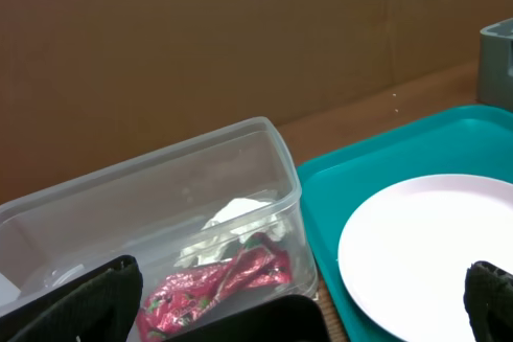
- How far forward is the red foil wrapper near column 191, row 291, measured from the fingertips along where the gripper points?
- Something like 13.9 cm.
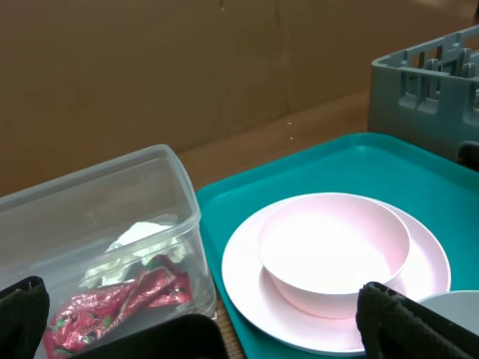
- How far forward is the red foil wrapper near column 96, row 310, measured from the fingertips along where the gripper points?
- Something like 13.9 cm.
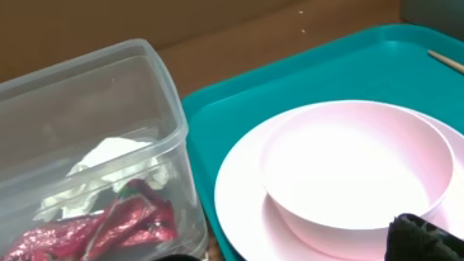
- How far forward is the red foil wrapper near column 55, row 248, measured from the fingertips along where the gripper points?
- Something like 14.0 cm.
